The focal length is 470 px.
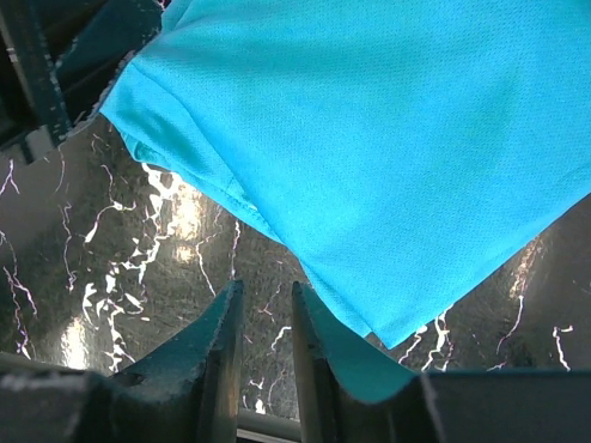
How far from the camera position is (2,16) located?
0.11 meters

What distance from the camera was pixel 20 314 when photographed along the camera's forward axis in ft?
1.13

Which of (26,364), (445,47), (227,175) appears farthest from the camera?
(26,364)

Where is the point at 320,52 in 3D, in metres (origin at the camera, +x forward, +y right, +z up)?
(0.203, 0.010, 0.073)

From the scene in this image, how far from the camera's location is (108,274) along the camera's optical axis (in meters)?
0.32

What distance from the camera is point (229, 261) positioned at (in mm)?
304

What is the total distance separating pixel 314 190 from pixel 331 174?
13mm

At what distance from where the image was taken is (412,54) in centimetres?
19.6

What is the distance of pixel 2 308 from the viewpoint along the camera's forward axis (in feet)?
1.13

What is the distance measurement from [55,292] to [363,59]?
27.2 cm

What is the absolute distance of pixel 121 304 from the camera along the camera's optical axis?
1.078 ft

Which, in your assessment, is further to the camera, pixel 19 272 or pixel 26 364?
pixel 26 364

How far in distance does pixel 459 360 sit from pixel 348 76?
20.5cm

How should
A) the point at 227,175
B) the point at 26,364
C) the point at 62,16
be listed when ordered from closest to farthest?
the point at 62,16, the point at 227,175, the point at 26,364

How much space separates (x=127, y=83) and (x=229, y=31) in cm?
8.1

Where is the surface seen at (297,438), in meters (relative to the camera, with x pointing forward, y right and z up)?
(0.355, 0.001, -0.167)

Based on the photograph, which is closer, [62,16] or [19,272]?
[62,16]

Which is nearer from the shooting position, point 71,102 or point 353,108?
point 71,102

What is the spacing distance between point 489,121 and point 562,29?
0.04m

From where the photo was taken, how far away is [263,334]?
322mm

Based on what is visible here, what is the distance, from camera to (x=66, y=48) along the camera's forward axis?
0.14m

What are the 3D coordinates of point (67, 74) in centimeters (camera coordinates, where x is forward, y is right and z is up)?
(15.3, -7.6, 4.9)

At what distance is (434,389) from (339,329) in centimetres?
6.3
